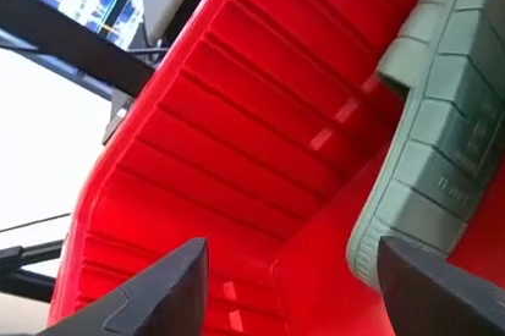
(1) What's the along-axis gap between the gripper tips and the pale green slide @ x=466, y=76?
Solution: 5.2 inches
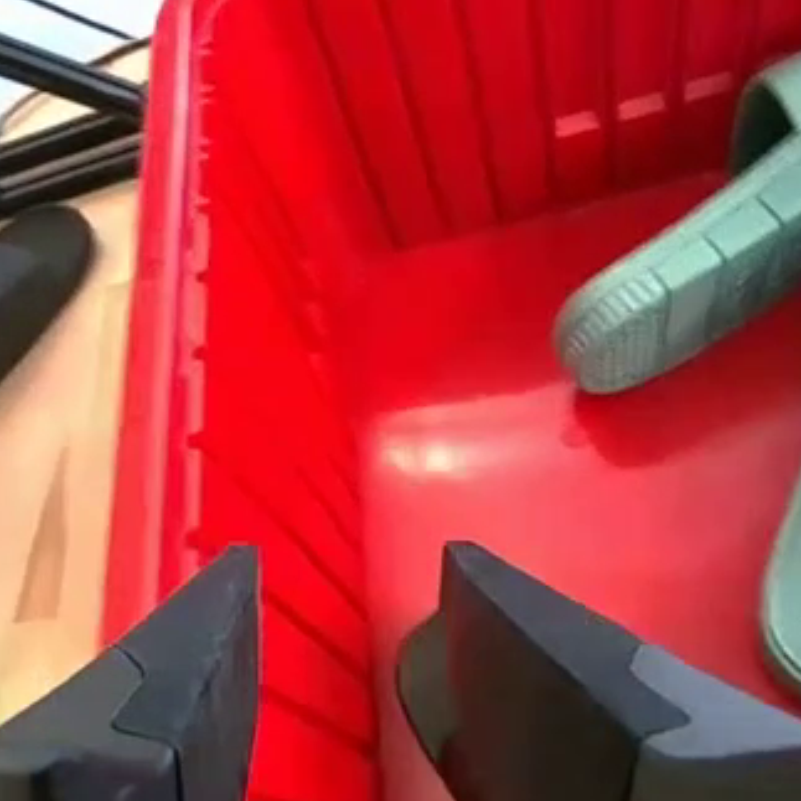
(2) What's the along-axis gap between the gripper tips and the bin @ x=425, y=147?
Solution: 14.2 inches
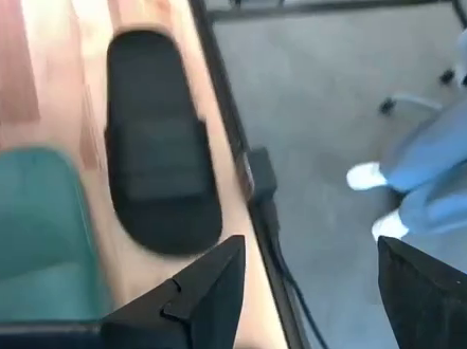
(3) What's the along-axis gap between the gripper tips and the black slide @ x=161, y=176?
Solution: 7.9 inches
